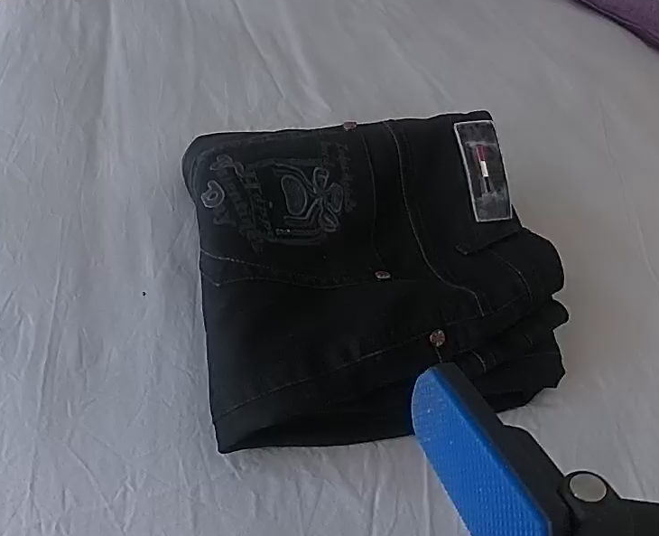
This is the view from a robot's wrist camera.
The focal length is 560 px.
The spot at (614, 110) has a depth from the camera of 67.4 cm.
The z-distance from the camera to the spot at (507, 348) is 34.1 cm.
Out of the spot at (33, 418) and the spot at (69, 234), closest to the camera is the spot at (33, 418).
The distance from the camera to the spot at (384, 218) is 37.2 cm.
